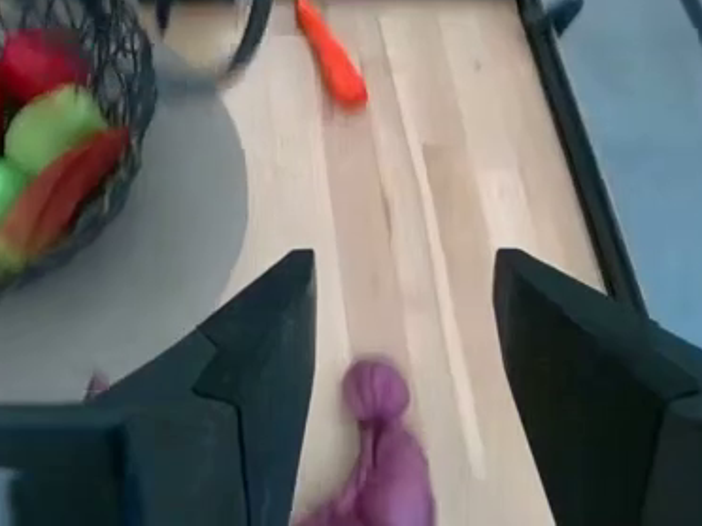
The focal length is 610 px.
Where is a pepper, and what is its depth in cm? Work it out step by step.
Position in the image: (36, 223)
Edges: (32, 181), (74, 213)
Size in the image = √((74 - 32)² + (213 - 181)²) = 53 px
True size ≈ 3.4 cm
Distance = focal length · true size / size in the image = 610 · 3.4 / 53 = 39.1 cm
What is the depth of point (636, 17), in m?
1.94
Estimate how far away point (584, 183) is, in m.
0.58
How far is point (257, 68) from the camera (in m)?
0.59
